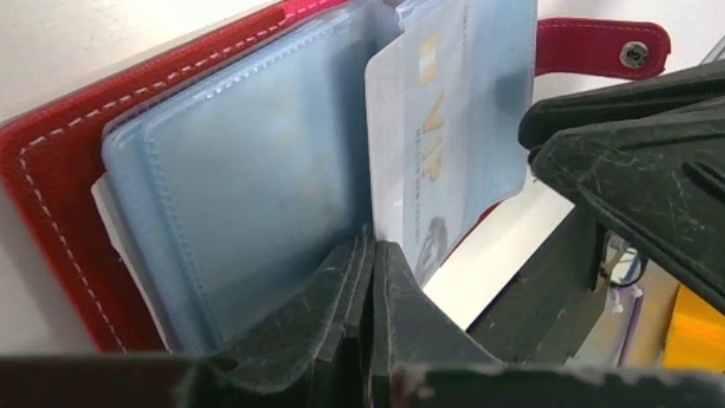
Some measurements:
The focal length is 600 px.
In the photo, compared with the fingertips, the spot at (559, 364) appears lower.
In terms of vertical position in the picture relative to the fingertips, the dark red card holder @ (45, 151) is further up.
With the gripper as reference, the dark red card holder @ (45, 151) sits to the left.
